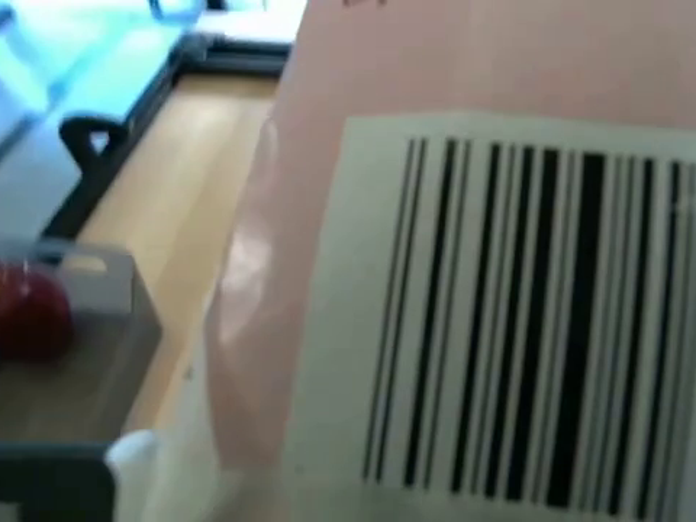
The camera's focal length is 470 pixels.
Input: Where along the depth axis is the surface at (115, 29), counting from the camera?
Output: Approx. 251 cm.
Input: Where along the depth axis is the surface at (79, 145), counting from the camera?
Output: Approx. 55 cm.
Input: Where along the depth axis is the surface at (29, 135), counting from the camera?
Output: Approx. 202 cm.
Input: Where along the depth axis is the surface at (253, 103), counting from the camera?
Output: Approx. 61 cm.
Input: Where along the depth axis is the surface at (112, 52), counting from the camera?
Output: Approx. 238 cm.
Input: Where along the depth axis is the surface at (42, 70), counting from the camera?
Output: Approx. 232 cm.
